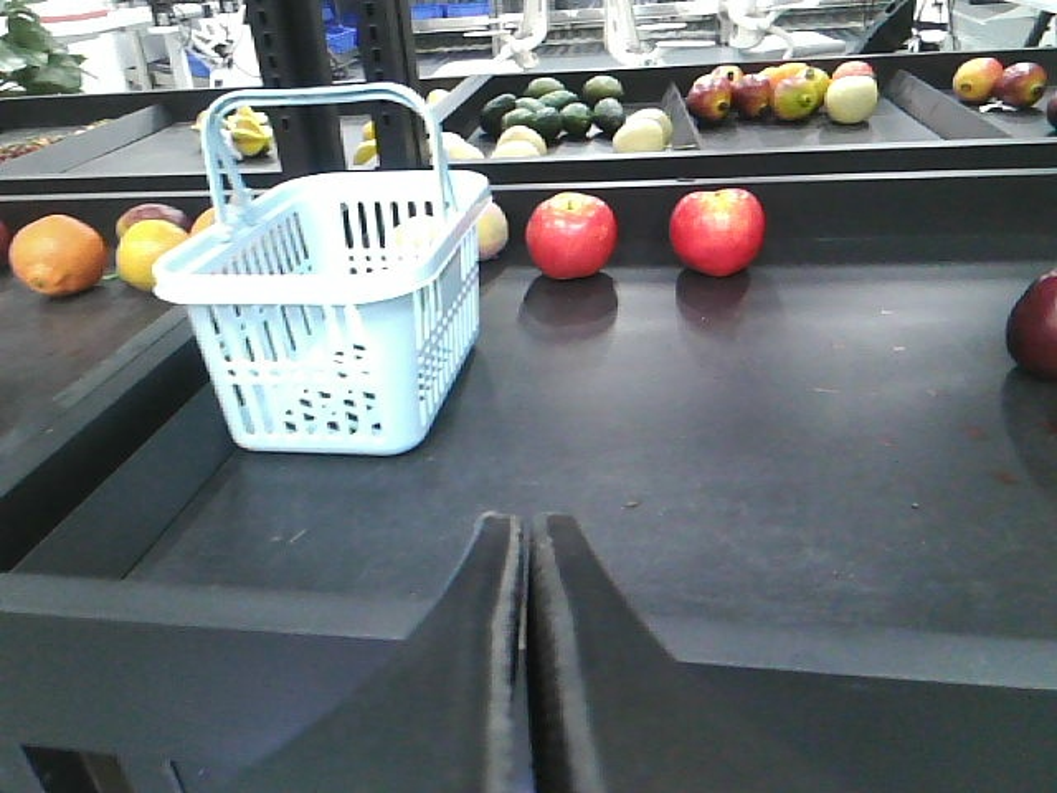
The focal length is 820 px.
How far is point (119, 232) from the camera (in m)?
1.017
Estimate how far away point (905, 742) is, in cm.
33.7
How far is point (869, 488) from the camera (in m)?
0.543
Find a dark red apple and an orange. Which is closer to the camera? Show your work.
Dark red apple: at (1033, 318), depth ≈ 62.7 cm
Orange: at (56, 255), depth ≈ 94.0 cm
Comparison: 62.7 < 94.0
Answer: dark red apple
